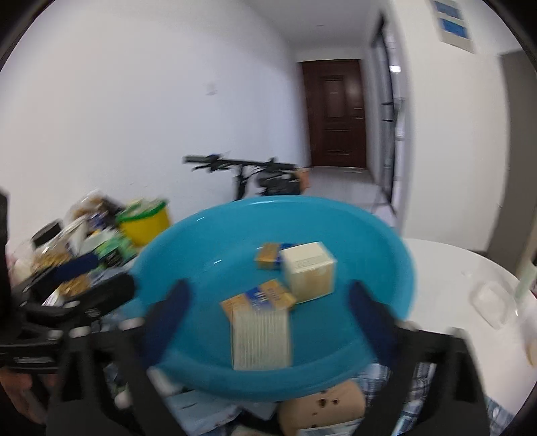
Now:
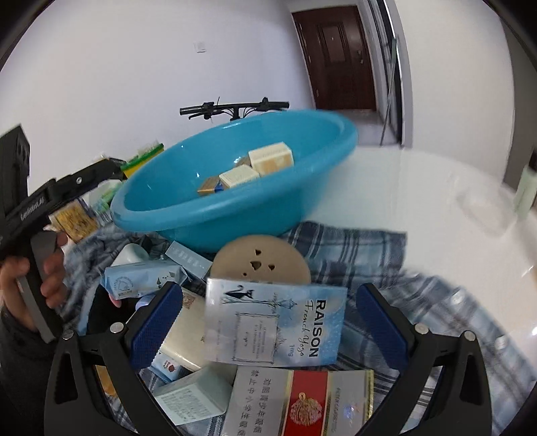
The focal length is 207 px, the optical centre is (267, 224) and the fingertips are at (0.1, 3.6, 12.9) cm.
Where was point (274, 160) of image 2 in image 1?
[317, 270]
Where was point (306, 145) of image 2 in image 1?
[344, 249]
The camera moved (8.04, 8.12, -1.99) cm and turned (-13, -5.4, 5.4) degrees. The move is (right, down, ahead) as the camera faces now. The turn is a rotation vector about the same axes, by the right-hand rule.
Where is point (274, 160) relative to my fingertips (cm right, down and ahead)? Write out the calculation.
Same point in image 1: (317, 270)
Lens distortion: small
Corrected for the turn = (317, 270) rotated by (13, 5.4, -5.4) degrees = (339, 217)
Parallax in x = 339 - 274 = 65 px
Pixels from centre = 339 - 267 = 72 px
Depth = (focal length * move right - pixels from centre * move ahead) / parallax = (207 * 8.04 - 72 * (-1.99)) / 65 = (1664.28 - (-143.28)) / 65 = 1807.56 / 65 = 27.8 cm
Right of the camera: about 1.0 cm
Down from the camera: about -9.0 cm
From the fingertips = (right, down, depth) - fingertips = (1.0, -9.0, 27.8) - (0.1, 3.6, 12.9) = (0.9, -12.6, 14.9) cm
Would the fingertips close on that exact spot? no
